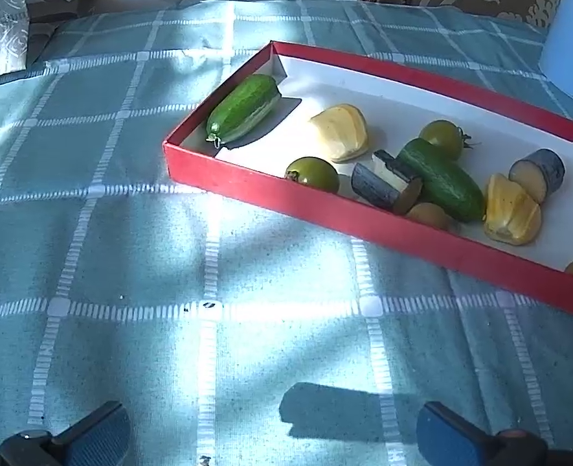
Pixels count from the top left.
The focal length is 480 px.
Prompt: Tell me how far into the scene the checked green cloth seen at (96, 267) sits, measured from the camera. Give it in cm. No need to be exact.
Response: 28 centimeters.

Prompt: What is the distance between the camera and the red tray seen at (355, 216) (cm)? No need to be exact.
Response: 29 centimeters.

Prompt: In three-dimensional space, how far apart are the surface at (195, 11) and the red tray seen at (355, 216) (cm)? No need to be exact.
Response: 42 centimeters.

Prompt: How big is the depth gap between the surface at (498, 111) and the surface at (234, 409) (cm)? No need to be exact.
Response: 16 centimeters.

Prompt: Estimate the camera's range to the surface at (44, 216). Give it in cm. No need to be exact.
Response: 31 centimeters.

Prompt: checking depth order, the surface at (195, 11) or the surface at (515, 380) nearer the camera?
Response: The surface at (515, 380).

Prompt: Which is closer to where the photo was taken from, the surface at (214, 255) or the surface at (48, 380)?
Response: The surface at (48, 380).

